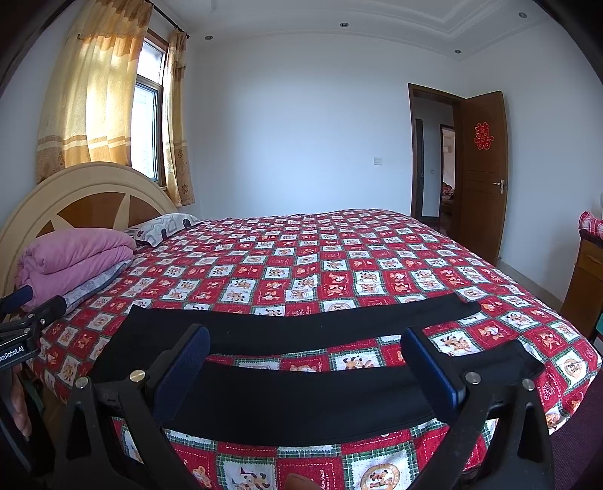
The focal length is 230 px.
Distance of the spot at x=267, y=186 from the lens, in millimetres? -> 2391 millimetres.
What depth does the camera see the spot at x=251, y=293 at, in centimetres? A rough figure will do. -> 58 centimetres.
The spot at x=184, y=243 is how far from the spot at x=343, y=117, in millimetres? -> 2103 millimetres.
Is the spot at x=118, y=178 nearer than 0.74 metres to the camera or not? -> No.
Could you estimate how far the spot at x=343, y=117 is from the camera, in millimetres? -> 2152 millimetres.
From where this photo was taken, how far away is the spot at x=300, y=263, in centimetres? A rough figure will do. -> 77 centimetres.
